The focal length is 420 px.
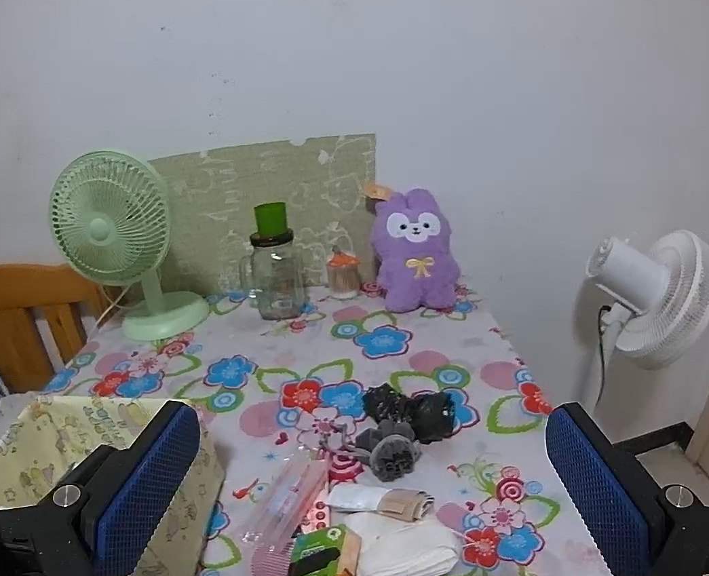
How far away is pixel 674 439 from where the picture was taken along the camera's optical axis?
109.6cm

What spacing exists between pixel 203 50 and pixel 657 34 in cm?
95.6

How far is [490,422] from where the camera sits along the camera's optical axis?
0.419 meters

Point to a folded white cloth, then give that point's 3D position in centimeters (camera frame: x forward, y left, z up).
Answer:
(410, 550), at (24.4, -3.6, -18.0)

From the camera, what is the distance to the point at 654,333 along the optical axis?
615 millimetres

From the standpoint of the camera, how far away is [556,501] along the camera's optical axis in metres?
0.303

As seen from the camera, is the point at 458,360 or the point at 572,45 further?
the point at 572,45

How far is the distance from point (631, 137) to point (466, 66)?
1.323ft

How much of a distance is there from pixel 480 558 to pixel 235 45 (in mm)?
817

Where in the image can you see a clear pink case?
[294, 500]

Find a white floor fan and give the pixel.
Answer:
[659,290]

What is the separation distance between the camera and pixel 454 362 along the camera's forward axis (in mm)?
536

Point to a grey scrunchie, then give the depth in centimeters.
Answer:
[395, 448], 34.7 centimeters

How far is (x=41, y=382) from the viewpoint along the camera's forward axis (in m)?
0.865

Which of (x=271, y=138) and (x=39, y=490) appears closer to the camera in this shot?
(x=39, y=490)

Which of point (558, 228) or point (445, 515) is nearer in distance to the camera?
point (445, 515)

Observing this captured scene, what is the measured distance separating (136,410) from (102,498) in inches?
12.37

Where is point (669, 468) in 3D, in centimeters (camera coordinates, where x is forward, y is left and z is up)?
(101.3, -105.5, -61.5)

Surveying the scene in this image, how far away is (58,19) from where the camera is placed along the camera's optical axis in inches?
22.65

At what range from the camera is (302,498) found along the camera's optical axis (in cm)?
31.8

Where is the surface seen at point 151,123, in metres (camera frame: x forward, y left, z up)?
(0.692, 0.392, 0.313)

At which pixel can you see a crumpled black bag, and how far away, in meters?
[410,408], 0.417 meters
